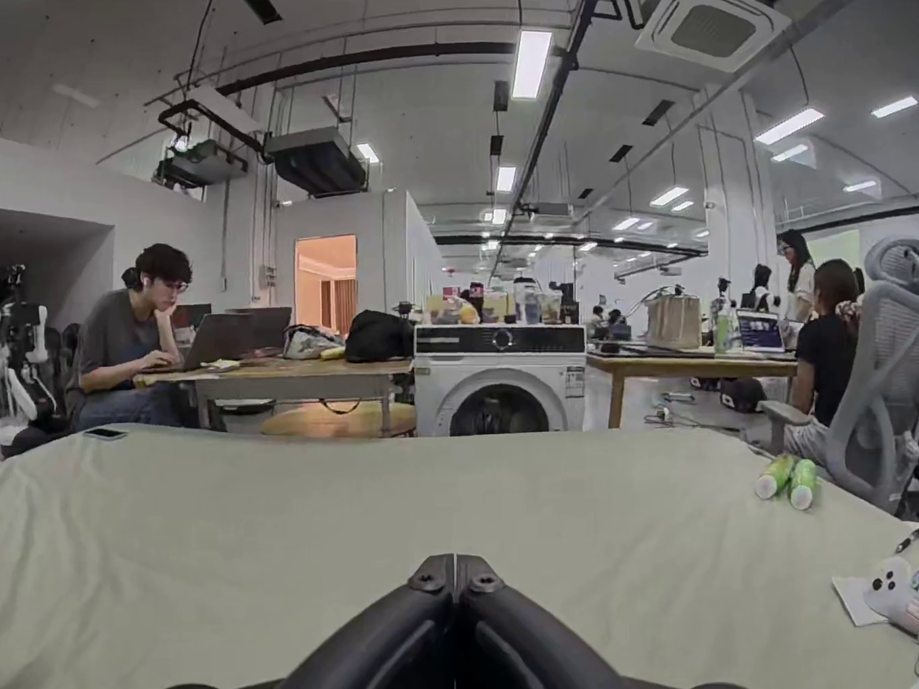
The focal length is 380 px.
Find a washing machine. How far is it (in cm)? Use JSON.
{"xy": [504, 378], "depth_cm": 127.3}
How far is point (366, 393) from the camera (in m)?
1.294
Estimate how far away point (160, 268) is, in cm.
114.7
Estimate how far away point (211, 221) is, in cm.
508.3
